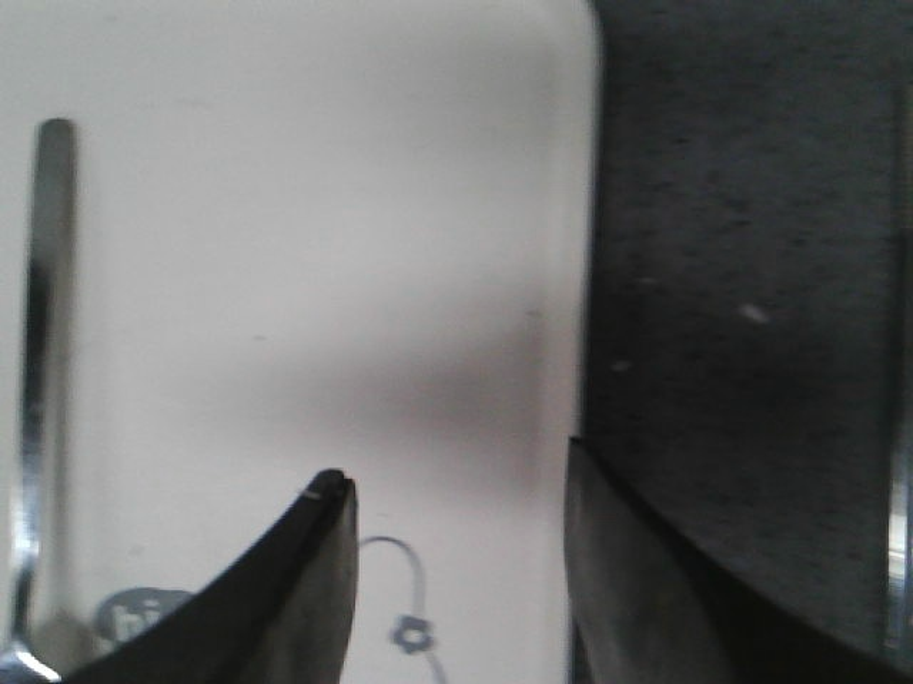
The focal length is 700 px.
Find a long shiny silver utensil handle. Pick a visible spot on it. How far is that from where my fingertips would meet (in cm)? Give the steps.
Where the fingertips would meet: at (470, 518), depth ≈ 11.7 cm
Long shiny silver utensil handle: at (52, 200), depth ≈ 18.9 cm
Forward = object depth - fingertip depth = 18.9 - 11.7 = 7.2 cm
Right of the fingertips ≈ -11.0 cm
Down from the fingertips ≈ -6.5 cm
Distance = √(forward² + right² + down²) = √(7.2² + (-11.0)² + (-6.5)²) = 14.7 cm
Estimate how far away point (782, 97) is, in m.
0.193
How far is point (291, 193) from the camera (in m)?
0.191
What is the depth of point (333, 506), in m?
0.098
